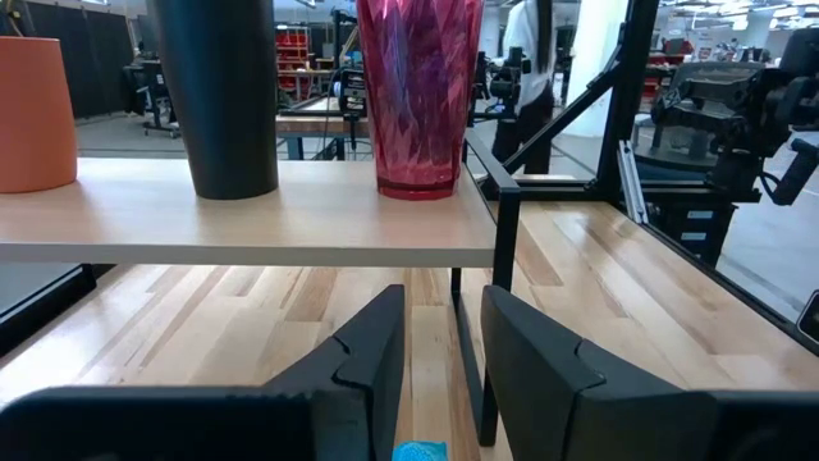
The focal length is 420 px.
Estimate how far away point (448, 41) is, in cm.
24.9
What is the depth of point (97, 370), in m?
0.34
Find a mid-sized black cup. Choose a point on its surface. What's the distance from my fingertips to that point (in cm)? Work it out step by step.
Where the fingertips would meet: at (450, 306), depth ≈ 11.0 cm
Mid-sized black cup: at (214, 32), depth ≈ 24.3 cm
Ahead = object depth - fingertip depth = 24.3 - 11.0 = 13.3 cm
Right of the fingertips ≈ -12.7 cm
Down from the fingertips ≈ -13.8 cm
Straight-line distance = sqrt(ahead^2 + right^2 + down^2) = sqrt(13.3^2 + (-12.7)^2 + (-13.8)^2) = 23.0 cm
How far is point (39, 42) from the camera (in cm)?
27.7
